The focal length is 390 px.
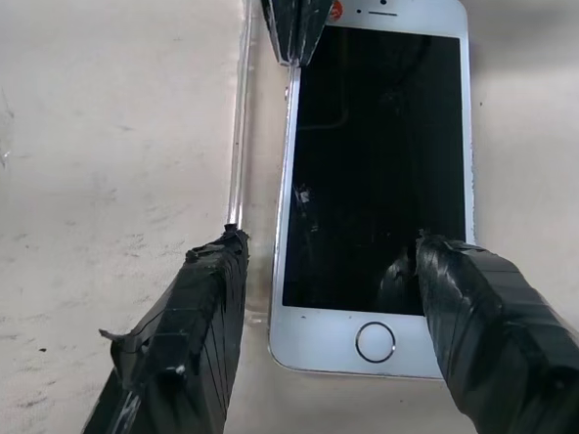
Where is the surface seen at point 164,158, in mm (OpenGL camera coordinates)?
(-40, 19, -123)

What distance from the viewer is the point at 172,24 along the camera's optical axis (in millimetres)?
135

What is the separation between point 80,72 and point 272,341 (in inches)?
4.23

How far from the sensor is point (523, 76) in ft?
0.45

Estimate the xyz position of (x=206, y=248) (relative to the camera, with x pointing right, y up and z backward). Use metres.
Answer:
(-0.020, -0.008, -0.096)

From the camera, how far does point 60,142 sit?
0.12m

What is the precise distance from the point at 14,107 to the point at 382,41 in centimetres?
12.0

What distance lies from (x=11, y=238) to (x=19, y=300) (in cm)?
1.9

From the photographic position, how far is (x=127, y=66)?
13.0 centimetres

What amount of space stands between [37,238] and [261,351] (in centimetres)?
7.5

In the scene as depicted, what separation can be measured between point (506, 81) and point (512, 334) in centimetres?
11.0

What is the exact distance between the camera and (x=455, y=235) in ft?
0.35

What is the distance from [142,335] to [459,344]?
0.195 feet

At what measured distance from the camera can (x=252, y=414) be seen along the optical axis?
107mm

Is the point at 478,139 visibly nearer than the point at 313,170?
No

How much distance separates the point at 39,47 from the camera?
0.425 ft

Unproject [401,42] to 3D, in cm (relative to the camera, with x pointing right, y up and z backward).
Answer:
(3.6, 5.6, -12.2)

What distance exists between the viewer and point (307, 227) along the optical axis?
10.6 cm

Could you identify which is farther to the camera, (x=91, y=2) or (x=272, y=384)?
(x=91, y=2)

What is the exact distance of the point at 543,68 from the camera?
13.8 cm

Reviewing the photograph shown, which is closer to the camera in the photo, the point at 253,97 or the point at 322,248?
the point at 322,248
